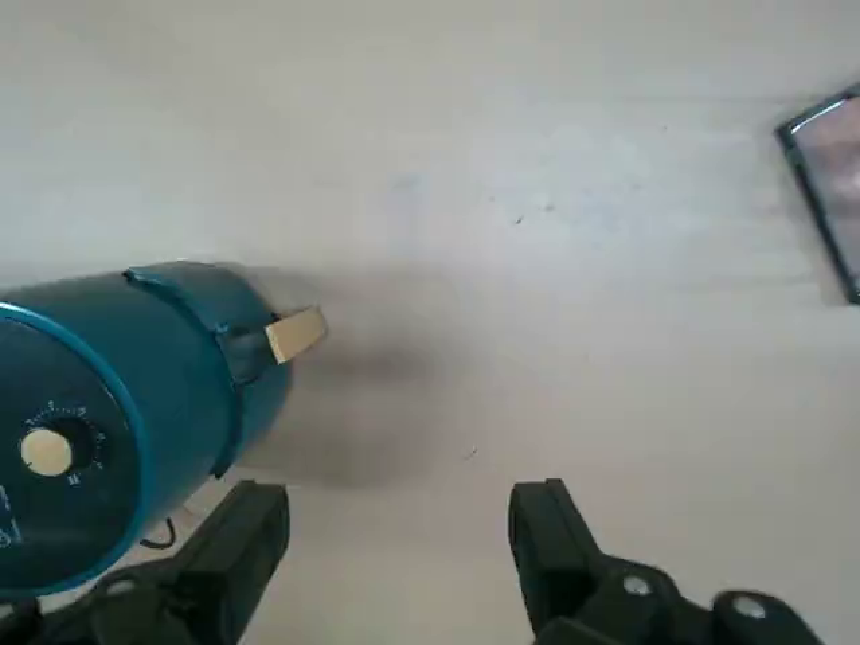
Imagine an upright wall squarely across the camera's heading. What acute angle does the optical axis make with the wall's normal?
approx. 80 deg
